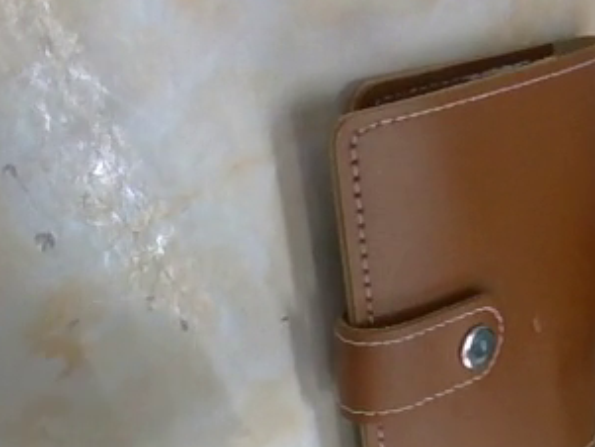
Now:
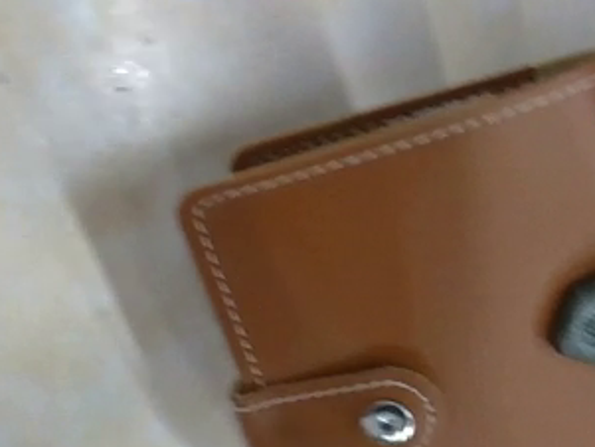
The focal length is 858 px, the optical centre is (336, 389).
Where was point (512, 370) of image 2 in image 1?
moved
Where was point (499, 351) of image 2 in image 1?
moved
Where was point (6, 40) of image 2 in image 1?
[193, 291]
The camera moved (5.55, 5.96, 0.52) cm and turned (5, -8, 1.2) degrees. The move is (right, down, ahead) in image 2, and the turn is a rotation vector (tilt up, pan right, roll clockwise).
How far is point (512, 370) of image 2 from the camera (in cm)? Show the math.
Same point in image 1: it moved, so can't triangulate
Depth ~ 16.3 cm
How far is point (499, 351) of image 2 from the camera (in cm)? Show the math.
Same point in image 1: it moved, so can't triangulate
Depth ~ 16.1 cm
